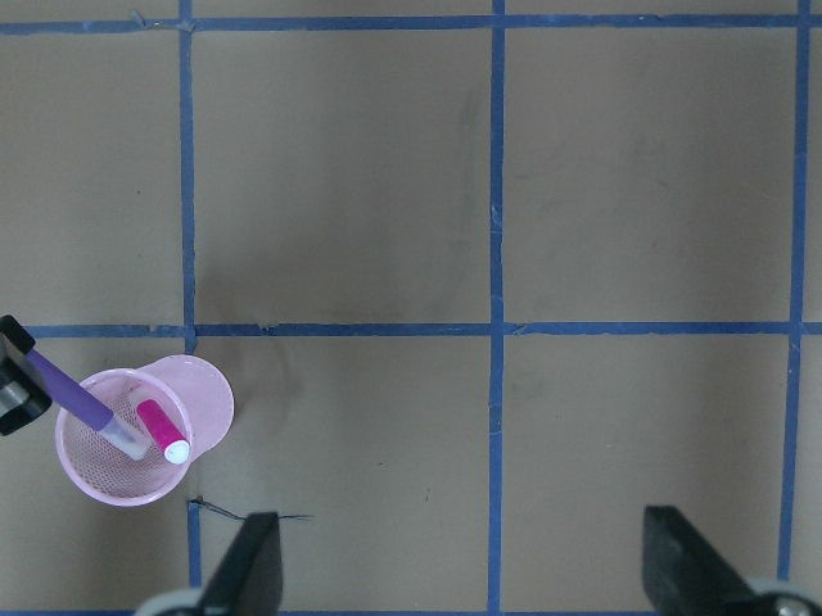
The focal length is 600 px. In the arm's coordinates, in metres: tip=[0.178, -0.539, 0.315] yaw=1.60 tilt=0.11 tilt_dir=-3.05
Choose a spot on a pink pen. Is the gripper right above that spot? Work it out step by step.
Pink pen: at (172, 443)
Going straight down, the gripper lands at: (433, 379)
Gap right in the image ≈ -0.165 m
Gap up in the image ≈ -0.022 m
Image right, in the arm's axes = (cos(yaw), sin(yaw)) = (cos(1.60), sin(1.60)) = (-0.029, 1.000)
Image up, in the arm's axes = (-sin(yaw), cos(yaw)) = (-1.000, -0.029)
Move = gap right × image right + gap up × image up = -0.165 × (-0.029, 1.000) + (-0.022) × (-1.000, -0.029) = (0.027, -0.164) m
Goal = tip + move = (0.178, -0.539) + (0.027, -0.164) = (0.205, -0.703) m
Distance to move = √(0.027² + (-0.164)²) = 0.166 m
Lined up (within 0.02 m)? 0.166 ≥ 0.02, so no
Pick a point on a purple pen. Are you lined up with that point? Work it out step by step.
Purple pen: at (67, 392)
Going straight down, the gripper lands at: (433, 379)
Gap right in the image ≈ -0.220 m
Gap up in the image ≈ 0.013 m (as if seen from straight overhead; perspective puts the point's pixel below the landing spot)
Image right, in the arm's axes = (cos(yaw), sin(yaw)) = (cos(1.60), sin(1.60)) = (-0.029, 1.000)
Image up, in the arm's axes = (-sin(yaw), cos(yaw)) = (-1.000, -0.029)
Move = gap right × image right + gap up × image up = -0.220 × (-0.029, 1.000) + 0.013 × (-1.000, -0.029) = (-0.007, -0.220) m
Goal = tip + move = (0.178, -0.539) + (-0.007, -0.220) = (0.171, -0.759) m
Distance to move = √((-0.007)² + (-0.220)²) = 0.220 m
Lined up (within 0.02 m)? 0.220 ≥ 0.02, so no
